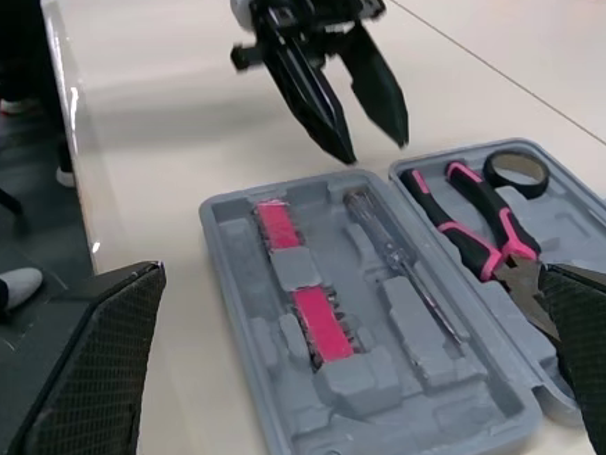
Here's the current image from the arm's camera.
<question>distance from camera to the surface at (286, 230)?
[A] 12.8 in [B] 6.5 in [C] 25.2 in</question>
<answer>A</answer>
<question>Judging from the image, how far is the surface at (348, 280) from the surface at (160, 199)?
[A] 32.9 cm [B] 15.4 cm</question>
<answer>B</answer>
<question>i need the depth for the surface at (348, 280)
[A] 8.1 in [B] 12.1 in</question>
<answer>B</answer>
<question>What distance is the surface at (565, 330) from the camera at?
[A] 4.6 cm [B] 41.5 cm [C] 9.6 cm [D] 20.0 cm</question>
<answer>C</answer>
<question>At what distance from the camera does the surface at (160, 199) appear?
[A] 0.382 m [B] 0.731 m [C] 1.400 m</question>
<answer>A</answer>
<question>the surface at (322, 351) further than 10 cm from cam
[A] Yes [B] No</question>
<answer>A</answer>
